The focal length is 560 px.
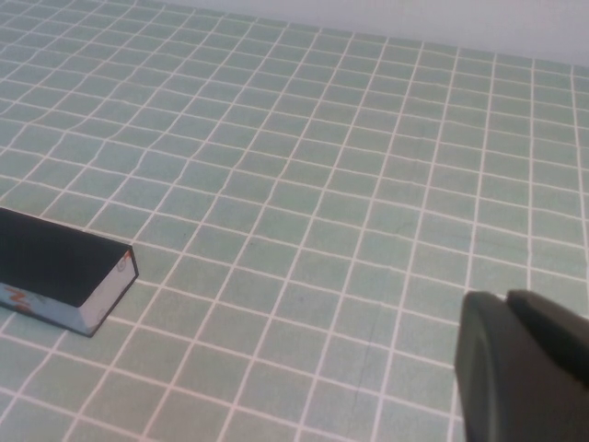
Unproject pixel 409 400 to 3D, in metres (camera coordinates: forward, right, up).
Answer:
(0.401, 0.083, -0.120)

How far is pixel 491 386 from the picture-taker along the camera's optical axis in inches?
3.78

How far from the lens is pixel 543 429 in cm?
6.9

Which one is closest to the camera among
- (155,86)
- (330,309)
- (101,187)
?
(330,309)

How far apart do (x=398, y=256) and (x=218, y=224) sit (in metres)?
0.172

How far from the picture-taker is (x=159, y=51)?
801mm

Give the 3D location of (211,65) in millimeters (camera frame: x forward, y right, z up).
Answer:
(773, -112, 230)

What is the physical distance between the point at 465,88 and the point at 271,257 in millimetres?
392

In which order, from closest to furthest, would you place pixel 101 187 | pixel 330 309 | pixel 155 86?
pixel 330 309
pixel 101 187
pixel 155 86

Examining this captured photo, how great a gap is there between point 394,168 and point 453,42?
1.019 feet

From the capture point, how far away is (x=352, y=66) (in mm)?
774

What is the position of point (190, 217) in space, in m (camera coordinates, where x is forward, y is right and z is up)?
(0.541, -0.099, 0.015)

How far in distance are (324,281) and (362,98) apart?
0.317 metres

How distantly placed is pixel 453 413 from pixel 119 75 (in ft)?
1.957

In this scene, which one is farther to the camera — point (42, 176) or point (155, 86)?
point (155, 86)

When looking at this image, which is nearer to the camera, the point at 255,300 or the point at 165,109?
the point at 255,300

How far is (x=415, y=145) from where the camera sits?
2.086 feet

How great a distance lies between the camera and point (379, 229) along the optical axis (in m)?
0.533

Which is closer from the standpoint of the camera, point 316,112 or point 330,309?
point 330,309

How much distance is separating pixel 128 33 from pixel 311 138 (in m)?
0.380

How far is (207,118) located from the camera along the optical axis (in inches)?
26.52

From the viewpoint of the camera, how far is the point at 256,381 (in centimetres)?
41.0

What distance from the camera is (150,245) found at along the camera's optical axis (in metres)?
0.513
